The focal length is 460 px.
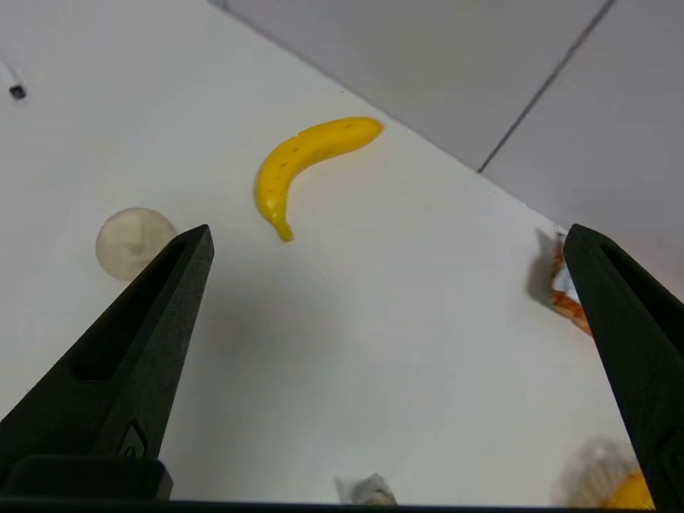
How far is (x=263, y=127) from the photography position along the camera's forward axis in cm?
53.5

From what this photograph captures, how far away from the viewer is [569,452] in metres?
0.439

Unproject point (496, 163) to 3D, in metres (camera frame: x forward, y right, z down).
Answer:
(0.545, 0.183, -0.110)

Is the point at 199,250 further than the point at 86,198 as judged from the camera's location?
No

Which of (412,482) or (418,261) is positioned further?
(418,261)

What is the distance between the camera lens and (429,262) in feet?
1.650

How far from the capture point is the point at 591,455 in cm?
44.1

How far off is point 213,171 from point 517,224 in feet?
1.169

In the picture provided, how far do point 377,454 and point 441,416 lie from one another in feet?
0.234

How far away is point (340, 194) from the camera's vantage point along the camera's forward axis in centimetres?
51.8

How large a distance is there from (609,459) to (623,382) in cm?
44.3

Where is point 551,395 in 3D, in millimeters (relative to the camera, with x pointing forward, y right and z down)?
(461, 211, 141)

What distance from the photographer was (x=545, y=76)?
43.5 centimetres

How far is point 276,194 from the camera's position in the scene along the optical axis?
0.470 meters

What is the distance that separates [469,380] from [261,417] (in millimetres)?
203

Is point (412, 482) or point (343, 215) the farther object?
point (343, 215)

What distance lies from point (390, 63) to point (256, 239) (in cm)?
25.3

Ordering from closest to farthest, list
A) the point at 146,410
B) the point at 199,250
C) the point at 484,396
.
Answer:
1. the point at 146,410
2. the point at 199,250
3. the point at 484,396

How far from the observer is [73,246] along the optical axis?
1.409 feet

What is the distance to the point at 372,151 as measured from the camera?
55.4 centimetres

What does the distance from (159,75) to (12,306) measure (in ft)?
0.980

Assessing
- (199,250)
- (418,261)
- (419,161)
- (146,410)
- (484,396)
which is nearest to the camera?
(146,410)

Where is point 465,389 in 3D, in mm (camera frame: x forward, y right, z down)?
(447, 121, 129)
